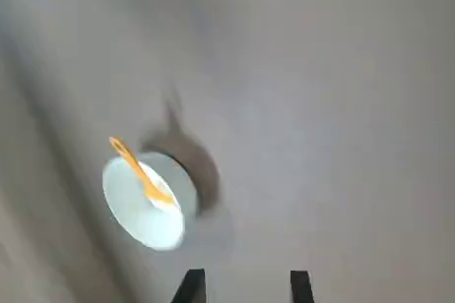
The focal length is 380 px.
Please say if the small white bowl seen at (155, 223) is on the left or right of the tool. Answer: left
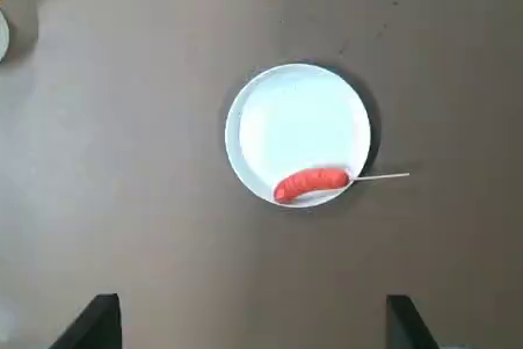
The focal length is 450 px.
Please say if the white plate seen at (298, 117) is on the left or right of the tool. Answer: right
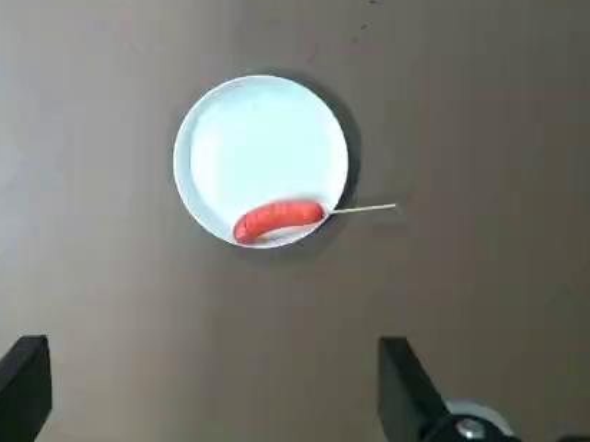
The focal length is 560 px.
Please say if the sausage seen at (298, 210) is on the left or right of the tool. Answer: right
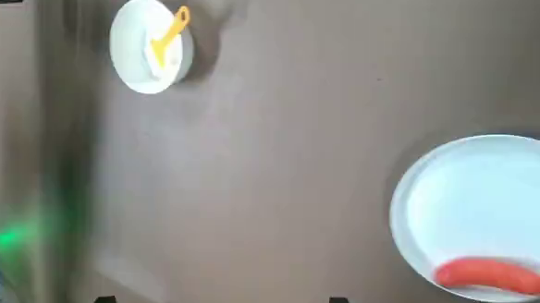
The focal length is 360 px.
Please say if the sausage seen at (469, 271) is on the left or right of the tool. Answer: right
